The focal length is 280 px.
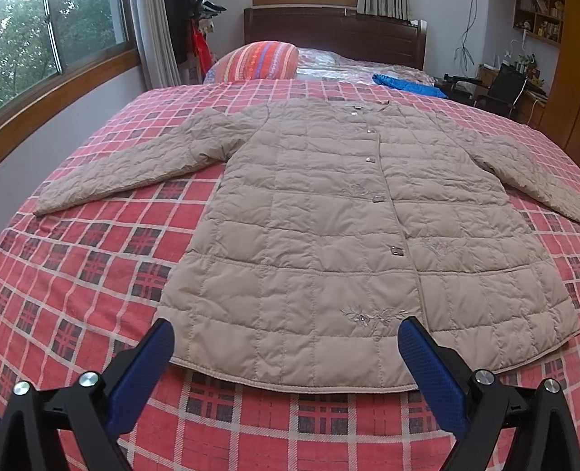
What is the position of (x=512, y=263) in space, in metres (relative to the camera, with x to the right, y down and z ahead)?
(0.288, 0.035, 0.273)

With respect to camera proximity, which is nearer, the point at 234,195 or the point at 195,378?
the point at 195,378

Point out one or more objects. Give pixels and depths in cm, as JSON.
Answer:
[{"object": "red plaid bedspread", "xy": [73, 267], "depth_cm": 27.7}, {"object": "blue cloth", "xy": [411, 86], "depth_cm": 158.5}, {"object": "striped pillow", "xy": [261, 61], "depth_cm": 136.3}, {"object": "beige quilted coat", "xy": [331, 222], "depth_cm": 32.5}]

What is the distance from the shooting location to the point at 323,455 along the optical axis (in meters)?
0.157

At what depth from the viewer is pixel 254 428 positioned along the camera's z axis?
0.173m

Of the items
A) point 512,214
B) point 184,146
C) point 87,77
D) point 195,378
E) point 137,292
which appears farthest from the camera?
point 87,77

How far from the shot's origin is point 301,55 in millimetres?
2103

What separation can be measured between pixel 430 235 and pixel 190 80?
2.472 meters

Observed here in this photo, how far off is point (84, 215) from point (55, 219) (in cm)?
7.7

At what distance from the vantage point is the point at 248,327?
231mm

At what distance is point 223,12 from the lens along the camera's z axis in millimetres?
2087

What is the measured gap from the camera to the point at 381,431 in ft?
0.550

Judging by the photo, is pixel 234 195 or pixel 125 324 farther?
pixel 234 195

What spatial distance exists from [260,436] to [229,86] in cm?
87.0

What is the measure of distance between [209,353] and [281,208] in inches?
7.66

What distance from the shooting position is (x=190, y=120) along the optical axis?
0.541 metres

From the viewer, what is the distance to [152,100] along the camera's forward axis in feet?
2.457

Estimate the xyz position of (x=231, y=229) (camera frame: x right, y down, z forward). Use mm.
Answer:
(-68, -7, 317)
